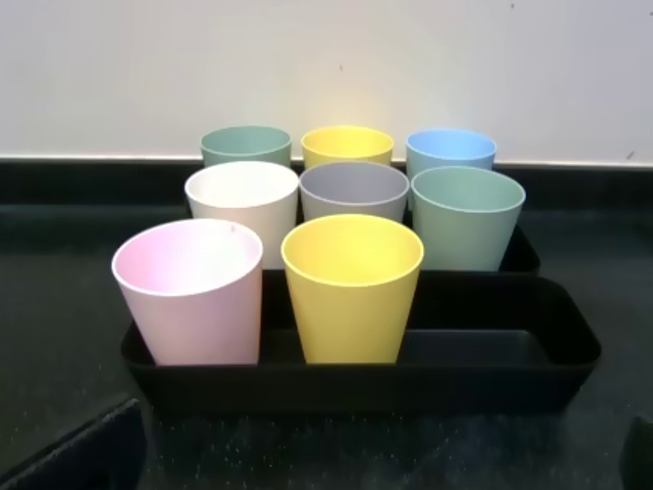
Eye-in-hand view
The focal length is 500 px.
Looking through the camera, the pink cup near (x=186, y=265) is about 29.6 centimeters away.
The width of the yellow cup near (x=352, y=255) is 6.7 centimeters.
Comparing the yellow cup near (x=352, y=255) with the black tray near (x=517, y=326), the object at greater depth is the black tray.
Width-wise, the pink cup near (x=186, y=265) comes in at 6.7 centimeters.
